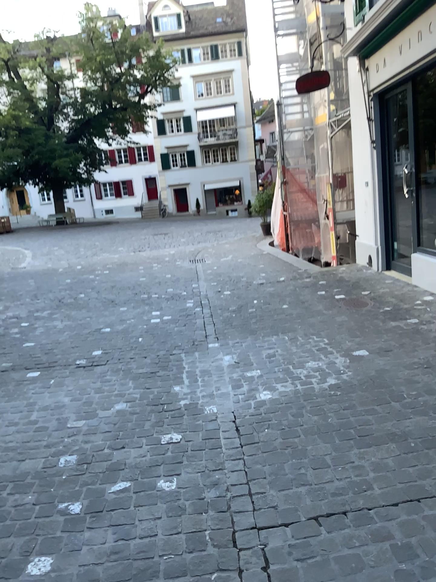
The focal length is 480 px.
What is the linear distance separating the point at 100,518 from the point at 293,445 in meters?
1.01

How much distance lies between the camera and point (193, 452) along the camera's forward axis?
8.40 feet

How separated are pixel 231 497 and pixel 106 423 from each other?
113 cm

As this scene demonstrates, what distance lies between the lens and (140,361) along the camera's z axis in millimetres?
4062

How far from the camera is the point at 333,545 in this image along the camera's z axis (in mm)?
1777

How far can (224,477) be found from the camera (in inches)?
91.3

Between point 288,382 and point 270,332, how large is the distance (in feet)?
3.92

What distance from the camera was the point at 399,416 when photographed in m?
2.65

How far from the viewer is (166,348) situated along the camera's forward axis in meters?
4.37

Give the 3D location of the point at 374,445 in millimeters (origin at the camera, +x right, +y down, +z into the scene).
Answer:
(784, 799, 2400)

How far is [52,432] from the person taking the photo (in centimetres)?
294

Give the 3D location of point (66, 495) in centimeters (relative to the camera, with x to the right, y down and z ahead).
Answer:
(-71, 99, 227)

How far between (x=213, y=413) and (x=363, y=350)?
138cm

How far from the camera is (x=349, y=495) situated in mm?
2055

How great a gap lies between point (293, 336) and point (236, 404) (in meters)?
1.35

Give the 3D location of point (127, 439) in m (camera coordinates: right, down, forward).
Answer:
(-0.51, 0.88, 2.76)

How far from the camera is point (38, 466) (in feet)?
8.41
